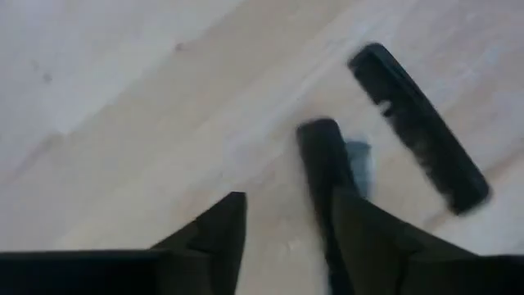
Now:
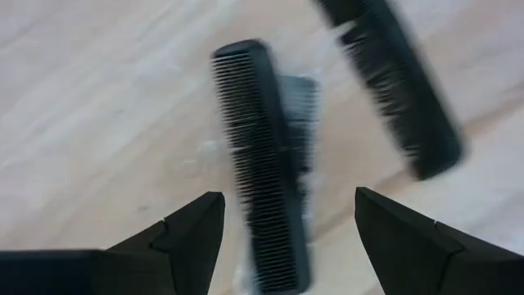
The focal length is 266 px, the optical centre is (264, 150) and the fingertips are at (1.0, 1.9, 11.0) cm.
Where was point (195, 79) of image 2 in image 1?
[280, 147]
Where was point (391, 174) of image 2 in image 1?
[434, 211]
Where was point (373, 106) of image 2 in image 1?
[413, 161]
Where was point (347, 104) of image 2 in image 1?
[395, 161]
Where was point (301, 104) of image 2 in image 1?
[361, 161]
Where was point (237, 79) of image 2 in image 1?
[313, 144]
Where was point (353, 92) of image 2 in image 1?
[398, 152]
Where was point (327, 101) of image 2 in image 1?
[380, 159]
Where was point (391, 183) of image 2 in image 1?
[436, 219]
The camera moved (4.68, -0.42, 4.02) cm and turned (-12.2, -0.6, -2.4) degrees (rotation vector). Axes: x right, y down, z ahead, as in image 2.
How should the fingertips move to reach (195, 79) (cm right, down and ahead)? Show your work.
Same point in image 1: (280, 147)
Lens distortion: small
Corrected for the turn = (280, 147) rotated by (12.2, 0.6, 2.4) degrees = (285, 90)
Shift in x = 285 − 195 = 90 px
Pixels from centre = 285 − 264 = 21 px
Depth = (focal length × move right − pixels from centre × move ahead) ÷ shift = (266 × 4.68 − 21 × 4.02) ÷ 90 = (1244.88 − 84.42) ÷ 90 = 1160.46 ÷ 90 = 12.9 cm
Right of the camera = (x − centre x) × depth ÷ focal length = (195 − 264) × 12.9 ÷ 266 = -3.3 cm
Down from the camera = (y − centre y) × depth ÷ focal length = (79 − 150) × 12.9 ÷ 266 = -3.4 cm
From the fingertips = (right, down, depth) − fingertips = (-3.3, -3.4, 12.9) − (1.0, 1.9, 11.0) = (-4.3, -5.3, 1.9) cm
Between the fingers? no
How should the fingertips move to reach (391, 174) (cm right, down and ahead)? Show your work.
Same point in image 1: (434, 211)
Lens distortion: small
Corrected for the turn = (434, 211) rotated by (12.2, 0.6, 2.4) degrees = (432, 160)
Shift in x = 432 − 391 = 41 px
Pixels from centre = 432 − 264 = 168 px
Depth = (focal length × move right − pixels from centre × move ahead) ÷ shift = (266 × 4.68 − 168 × 4.02) ÷ 41 = (1244.88 − 675.36) ÷ 41 = 569.52 ÷ 41 = 13.9 cm
Right of the camera = (x − centre x) × depth ÷ focal length = (391 − 264) × 13.9 ÷ 266 = 6.6 cm
Down from the camera = (y − centre y) × depth ÷ focal length = (174 − 150) × 13.9 ÷ 266 = 1.3 cm
From the fingertips = (right, down, depth) − fingertips = (6.6, 1.3, 13.9) − (1.0, 1.9, 11.0) = (5.6, -0.6, 2.9) cm
Between the fingers? no
